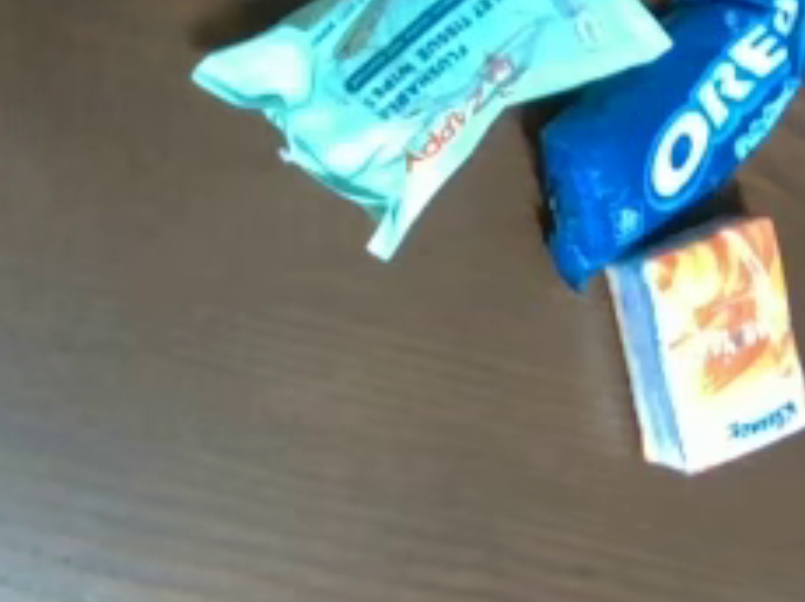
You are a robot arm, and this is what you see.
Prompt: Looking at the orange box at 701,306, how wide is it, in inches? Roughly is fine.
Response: 2 in

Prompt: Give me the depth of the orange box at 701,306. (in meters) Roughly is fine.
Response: 0.36 m

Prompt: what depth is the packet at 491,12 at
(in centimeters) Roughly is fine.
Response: 32 cm

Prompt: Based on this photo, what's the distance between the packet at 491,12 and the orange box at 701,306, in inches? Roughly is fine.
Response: 5 in

